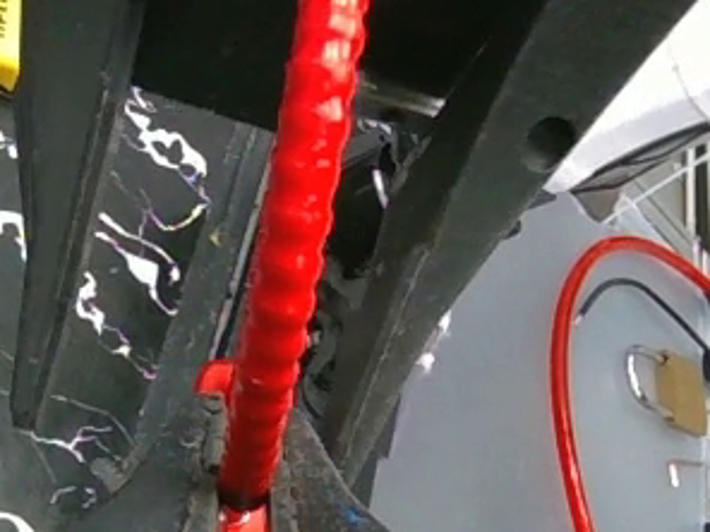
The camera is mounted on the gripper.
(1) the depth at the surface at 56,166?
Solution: roughly 16.5 cm
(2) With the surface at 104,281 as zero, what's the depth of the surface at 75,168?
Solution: roughly -32.1 cm
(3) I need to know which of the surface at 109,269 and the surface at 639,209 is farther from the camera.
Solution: the surface at 639,209
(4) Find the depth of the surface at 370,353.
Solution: roughly 18.3 cm
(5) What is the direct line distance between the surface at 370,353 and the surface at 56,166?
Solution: roughly 6.3 cm
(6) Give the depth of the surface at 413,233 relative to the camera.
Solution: roughly 17.9 cm
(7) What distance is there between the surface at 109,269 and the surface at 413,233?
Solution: roughly 33.7 cm
